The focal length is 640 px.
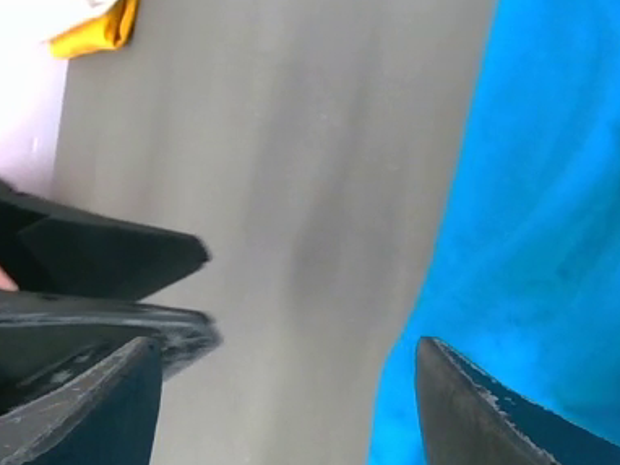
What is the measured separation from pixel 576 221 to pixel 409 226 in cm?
7.9

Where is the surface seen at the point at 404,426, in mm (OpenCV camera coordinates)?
(32, 66, 213)

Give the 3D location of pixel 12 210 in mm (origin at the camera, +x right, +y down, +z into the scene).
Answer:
(-117, -9, 249)

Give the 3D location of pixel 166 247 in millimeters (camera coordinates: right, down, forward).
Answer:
(-60, 7, 267)

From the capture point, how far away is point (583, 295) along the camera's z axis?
0.17m

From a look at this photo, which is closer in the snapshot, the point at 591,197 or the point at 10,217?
the point at 591,197

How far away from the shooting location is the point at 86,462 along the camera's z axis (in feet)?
0.30

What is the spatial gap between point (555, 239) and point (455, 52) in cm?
8.8

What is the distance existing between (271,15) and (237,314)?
0.517 feet

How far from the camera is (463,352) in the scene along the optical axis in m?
0.20

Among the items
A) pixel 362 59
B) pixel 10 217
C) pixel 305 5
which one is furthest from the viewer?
pixel 305 5

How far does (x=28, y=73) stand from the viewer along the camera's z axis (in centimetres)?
70.1

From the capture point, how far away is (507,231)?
191mm

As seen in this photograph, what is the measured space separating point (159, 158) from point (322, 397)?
23.0 centimetres

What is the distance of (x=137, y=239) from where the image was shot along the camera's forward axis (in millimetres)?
263

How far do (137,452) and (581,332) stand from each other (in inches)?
4.54

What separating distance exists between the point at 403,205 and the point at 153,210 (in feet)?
0.79

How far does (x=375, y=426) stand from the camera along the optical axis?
0.736 feet

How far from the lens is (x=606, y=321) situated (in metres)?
0.16

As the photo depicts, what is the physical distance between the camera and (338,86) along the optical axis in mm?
286

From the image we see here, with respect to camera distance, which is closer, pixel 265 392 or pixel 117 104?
pixel 265 392

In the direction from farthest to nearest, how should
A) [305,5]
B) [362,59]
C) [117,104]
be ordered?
[117,104], [305,5], [362,59]

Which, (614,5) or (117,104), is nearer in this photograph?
(614,5)
